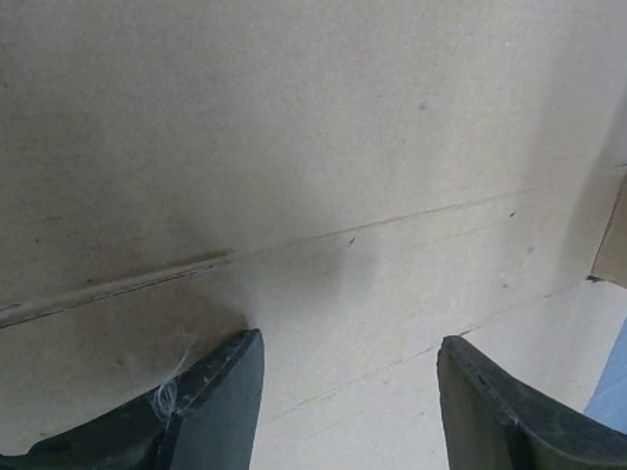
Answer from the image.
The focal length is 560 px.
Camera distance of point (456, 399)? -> 117 mm
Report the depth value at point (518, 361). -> 266 mm
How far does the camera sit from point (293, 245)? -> 146 mm
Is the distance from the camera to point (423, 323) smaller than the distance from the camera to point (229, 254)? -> no
